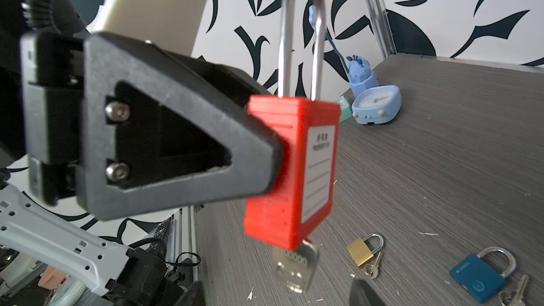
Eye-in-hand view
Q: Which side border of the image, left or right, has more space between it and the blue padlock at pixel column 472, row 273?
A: Left.
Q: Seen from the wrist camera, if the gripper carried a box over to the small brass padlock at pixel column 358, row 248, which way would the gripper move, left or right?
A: Right.
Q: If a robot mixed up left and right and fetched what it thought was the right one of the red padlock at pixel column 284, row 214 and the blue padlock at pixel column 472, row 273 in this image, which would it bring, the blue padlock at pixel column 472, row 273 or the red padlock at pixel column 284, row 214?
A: The red padlock.
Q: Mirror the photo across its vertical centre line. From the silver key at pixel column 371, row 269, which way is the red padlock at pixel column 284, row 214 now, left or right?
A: Right.
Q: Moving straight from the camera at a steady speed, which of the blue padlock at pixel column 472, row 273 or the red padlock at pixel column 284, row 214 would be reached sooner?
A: The red padlock.
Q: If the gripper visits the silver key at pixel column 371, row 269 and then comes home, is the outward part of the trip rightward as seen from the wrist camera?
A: Yes.
